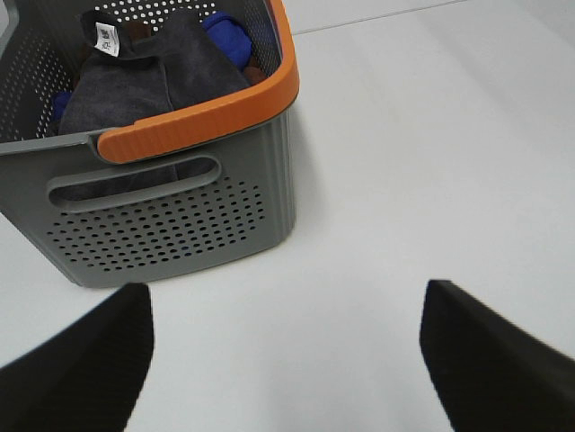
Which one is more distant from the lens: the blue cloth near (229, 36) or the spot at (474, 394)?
Farther: the blue cloth near (229, 36)

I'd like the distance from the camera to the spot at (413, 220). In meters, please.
The spot at (413, 220) sits about 0.449 meters away.

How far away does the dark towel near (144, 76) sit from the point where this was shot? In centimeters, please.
Approximately 49.6 centimeters.

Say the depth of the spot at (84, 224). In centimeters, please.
Depth: 34.3 centimeters.

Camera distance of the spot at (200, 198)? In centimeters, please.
34.8 centimeters, roughly.

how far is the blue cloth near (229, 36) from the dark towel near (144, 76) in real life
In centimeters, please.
Around 11.8 centimeters.

